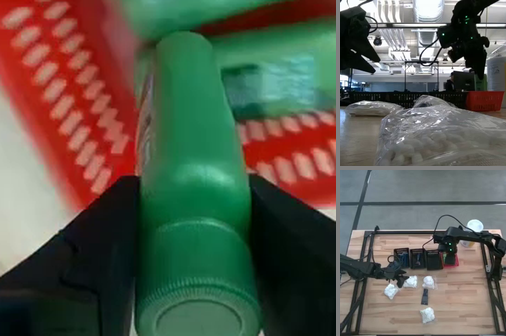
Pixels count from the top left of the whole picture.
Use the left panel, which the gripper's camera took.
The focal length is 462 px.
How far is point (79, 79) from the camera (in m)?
0.178
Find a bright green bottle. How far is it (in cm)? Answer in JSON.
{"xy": [189, 153], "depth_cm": 9.4}
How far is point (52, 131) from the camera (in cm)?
15.7
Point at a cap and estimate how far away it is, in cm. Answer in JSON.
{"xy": [196, 322], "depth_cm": 8.1}
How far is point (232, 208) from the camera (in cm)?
9.1
